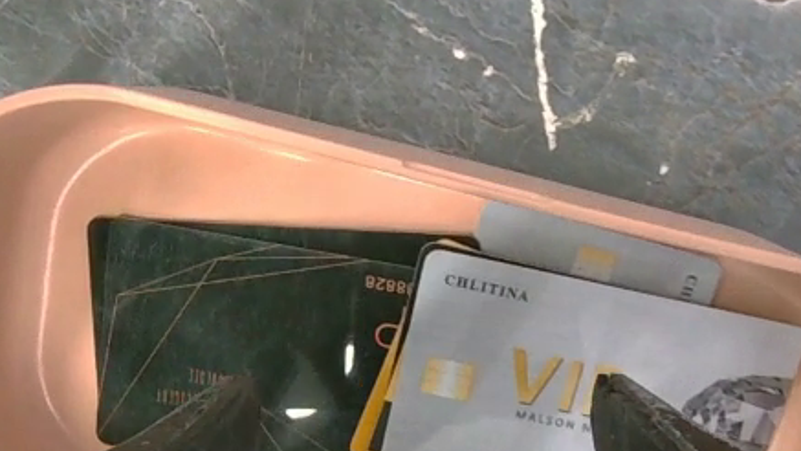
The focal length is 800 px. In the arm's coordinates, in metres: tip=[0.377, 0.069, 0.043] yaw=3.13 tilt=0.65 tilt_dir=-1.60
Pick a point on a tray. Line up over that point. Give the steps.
Tray: pixel (77, 153)
Where the gripper would land: (423, 354)
Offset right in the picture ≈ -0.072 m
Offset up in the picture ≈ 0.043 m
Picture right, in the arm's axes = (cos(yaw), sin(yaw)) = (cos(3.13), sin(3.13)) = (-1.000, 0.012)
Picture up, in the arm's axes = (-sin(yaw), cos(yaw)) = (-0.012, -1.000)
Move = offset right × picture right + offset up × picture up = -0.072 × (-1.000, 0.012) + 0.043 × (-0.012, -1.000) = (0.071, -0.044) m
Goal = tip + move = (0.377, 0.069) + (0.071, -0.044) = (0.448, 0.025) m
Distance to move = √(0.071² + (-0.044)²) = 0.084 m
Lined up before the move (within 0.02 m)? 0.084 ≥ 0.02, so no
